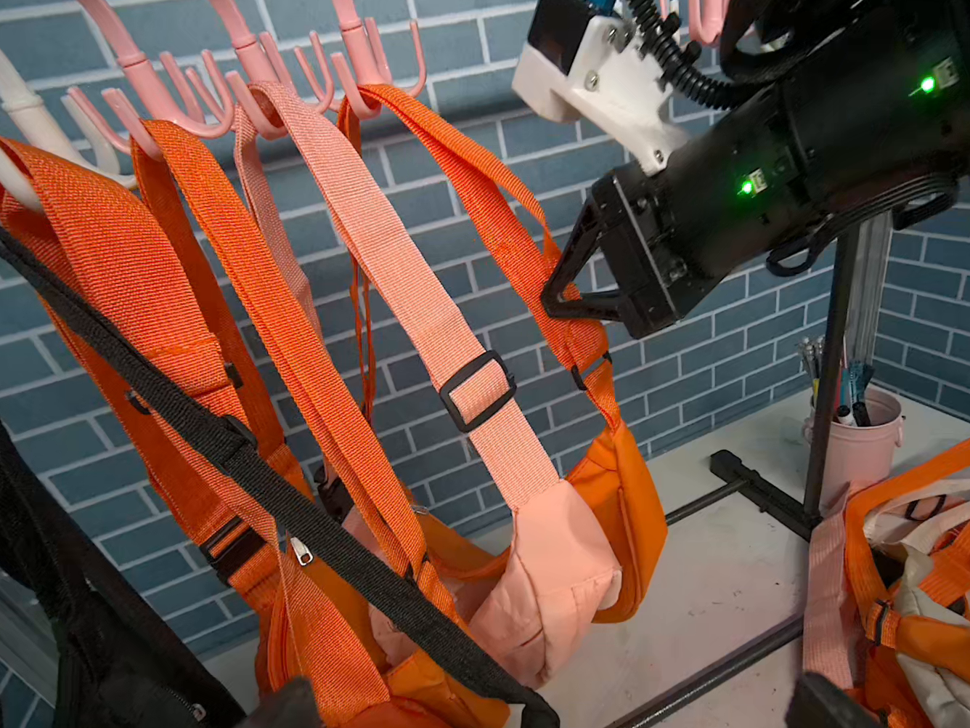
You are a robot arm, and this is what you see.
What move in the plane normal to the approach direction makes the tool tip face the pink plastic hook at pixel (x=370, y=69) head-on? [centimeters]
Left 10.1 cm / up 12.0 cm.
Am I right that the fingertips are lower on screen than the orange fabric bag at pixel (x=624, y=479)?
Yes.
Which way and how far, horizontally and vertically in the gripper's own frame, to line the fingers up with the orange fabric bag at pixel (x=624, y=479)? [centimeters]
Right 4.3 cm / down 8.2 cm.
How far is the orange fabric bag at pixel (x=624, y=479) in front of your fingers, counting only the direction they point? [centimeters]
17.8 cm.
